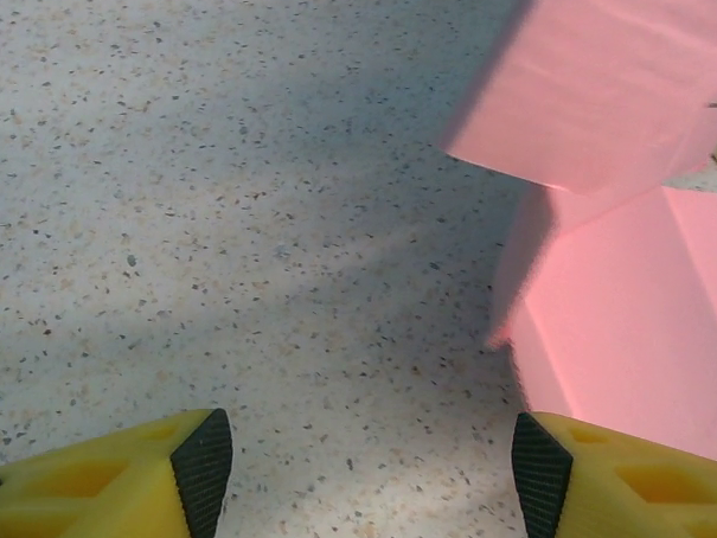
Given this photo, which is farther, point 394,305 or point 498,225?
point 498,225

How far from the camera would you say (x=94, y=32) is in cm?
24.2

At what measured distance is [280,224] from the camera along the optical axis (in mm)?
218

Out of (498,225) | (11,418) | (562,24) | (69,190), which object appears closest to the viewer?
(562,24)

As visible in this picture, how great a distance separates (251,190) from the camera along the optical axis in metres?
0.222

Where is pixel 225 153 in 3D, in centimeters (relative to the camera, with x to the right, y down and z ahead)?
(-6.5, -5.7, 22.8)

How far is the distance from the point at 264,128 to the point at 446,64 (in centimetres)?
12.2

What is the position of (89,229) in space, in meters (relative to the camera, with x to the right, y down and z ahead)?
(-0.117, -0.017, 0.201)

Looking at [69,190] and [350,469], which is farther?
[69,190]

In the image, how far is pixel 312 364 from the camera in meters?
0.194

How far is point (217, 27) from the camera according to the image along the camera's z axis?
0.259 m

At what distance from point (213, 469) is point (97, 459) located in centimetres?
2.1

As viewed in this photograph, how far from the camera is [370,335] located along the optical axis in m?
0.204

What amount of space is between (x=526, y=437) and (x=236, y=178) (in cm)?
18.1

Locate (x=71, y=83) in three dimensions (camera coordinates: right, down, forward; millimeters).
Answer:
(-142, -92, 228)

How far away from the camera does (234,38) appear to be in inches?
10.15

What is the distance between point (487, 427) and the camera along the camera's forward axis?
0.196 meters

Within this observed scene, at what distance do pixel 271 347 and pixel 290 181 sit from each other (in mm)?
83

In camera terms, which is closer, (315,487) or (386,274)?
(315,487)

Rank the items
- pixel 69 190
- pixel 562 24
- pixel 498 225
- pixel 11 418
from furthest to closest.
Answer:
pixel 498 225
pixel 69 190
pixel 11 418
pixel 562 24

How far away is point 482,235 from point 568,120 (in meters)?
0.137

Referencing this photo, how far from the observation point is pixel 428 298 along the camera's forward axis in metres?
0.216

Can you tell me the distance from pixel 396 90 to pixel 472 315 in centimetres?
13.7
